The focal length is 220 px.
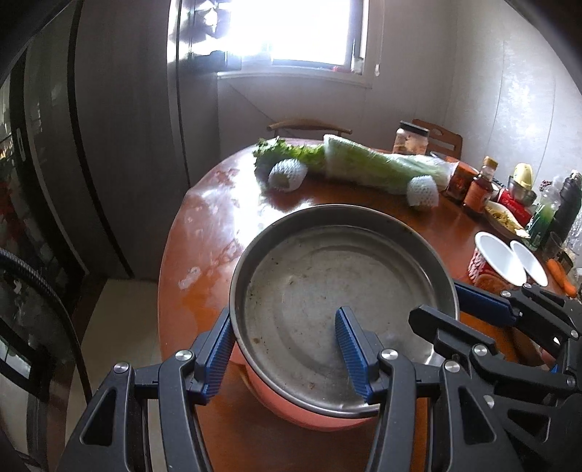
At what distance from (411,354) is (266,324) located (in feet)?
0.30

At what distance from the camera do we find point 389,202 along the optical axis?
38.0cm

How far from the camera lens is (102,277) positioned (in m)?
1.08

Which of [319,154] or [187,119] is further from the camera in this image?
[187,119]

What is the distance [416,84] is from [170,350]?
171.8 centimetres

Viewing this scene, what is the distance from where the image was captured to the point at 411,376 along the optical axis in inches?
2.43

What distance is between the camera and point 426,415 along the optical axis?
125mm

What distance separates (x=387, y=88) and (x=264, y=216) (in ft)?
4.51

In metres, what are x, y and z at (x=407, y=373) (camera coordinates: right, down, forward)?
(0.043, 0.043, 0.064)

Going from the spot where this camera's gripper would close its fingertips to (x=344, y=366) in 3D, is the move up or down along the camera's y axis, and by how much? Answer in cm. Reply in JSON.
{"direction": "down", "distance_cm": 2.8}

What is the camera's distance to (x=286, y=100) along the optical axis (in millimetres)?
1081

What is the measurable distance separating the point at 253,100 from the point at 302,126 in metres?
0.34

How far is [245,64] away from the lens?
0.90 meters

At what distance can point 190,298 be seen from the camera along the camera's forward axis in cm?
20.3

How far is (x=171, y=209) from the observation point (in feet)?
2.62

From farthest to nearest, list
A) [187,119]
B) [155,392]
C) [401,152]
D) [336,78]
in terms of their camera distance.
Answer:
[336,78]
[187,119]
[401,152]
[155,392]

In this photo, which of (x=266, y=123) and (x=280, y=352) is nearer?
(x=280, y=352)

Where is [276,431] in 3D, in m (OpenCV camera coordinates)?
(-0.009, 0.129, 0.123)

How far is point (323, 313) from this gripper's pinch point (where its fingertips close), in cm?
2.1

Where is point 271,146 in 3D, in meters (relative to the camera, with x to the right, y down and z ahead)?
(-0.033, -0.195, 0.375)

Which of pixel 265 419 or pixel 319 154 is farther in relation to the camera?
pixel 319 154

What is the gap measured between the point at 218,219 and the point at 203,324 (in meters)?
0.16

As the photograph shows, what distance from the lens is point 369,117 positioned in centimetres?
116.1

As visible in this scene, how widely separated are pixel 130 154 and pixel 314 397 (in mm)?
907

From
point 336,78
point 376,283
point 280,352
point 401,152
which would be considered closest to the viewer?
point 280,352

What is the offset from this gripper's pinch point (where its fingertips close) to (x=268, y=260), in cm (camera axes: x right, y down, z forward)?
(-1.3, -3.0, 1.9)

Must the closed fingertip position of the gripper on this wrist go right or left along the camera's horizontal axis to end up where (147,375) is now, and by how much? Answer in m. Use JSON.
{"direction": "left", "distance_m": 0.055}
